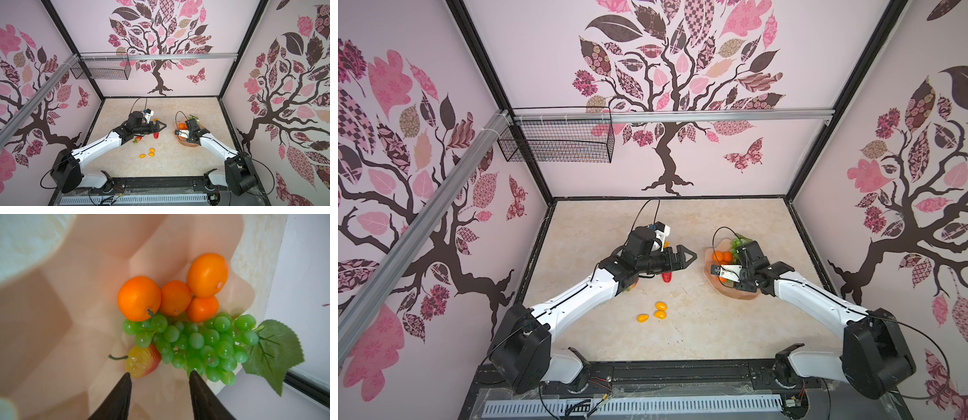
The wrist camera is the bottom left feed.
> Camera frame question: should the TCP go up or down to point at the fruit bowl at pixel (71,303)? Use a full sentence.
In the camera picture, the jaws need to travel toward the fruit bowl at pixel (71,303) by going up.
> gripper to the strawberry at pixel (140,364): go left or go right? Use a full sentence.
Relative to the gripper, the strawberry at pixel (140,364) is on the left.
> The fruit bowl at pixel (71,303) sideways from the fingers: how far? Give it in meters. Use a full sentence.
Measured left/right from the fingertips, the fruit bowl at pixel (71,303) sits 0.066 metres to the left.
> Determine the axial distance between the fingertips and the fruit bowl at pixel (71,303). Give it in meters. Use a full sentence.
Counting only the direction the gripper points, the fruit bowl at pixel (71,303) is ahead of the jaw tips by 0.016 metres.
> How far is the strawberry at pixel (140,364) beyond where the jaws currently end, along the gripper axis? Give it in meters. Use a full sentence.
Along the tool axis, the strawberry at pixel (140,364) sits beyond the tool tip by 0.030 metres.
